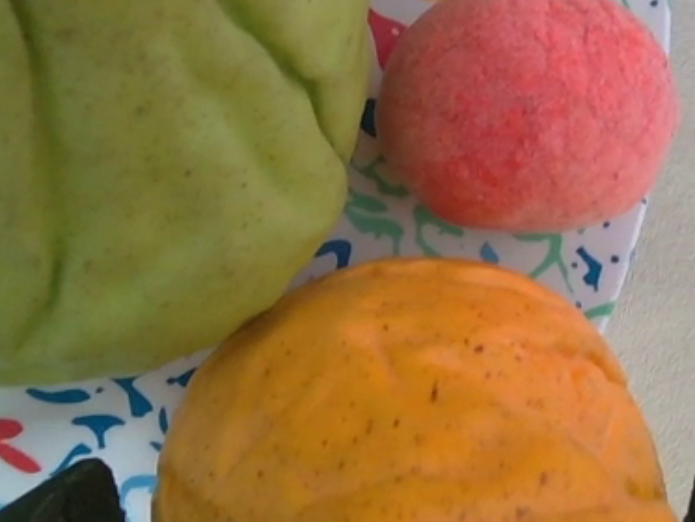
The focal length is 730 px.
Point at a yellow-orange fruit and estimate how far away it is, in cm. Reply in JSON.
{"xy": [408, 498], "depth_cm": 6.1}
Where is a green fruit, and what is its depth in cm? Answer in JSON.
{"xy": [90, 38], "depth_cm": 5.4}
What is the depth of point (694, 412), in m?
0.149
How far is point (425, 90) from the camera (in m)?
0.095
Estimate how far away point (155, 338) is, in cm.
7.6
